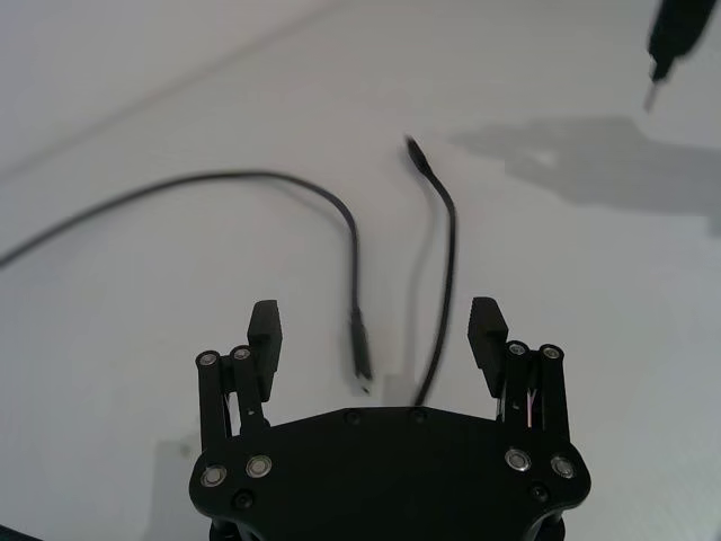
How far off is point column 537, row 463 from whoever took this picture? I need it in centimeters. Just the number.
9.6
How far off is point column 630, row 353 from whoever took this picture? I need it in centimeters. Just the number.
22.1
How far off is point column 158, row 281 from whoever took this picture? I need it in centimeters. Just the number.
24.8
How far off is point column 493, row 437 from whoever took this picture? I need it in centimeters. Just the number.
10.2
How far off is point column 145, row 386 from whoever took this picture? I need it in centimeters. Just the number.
20.4
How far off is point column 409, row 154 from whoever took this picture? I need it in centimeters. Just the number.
33.9
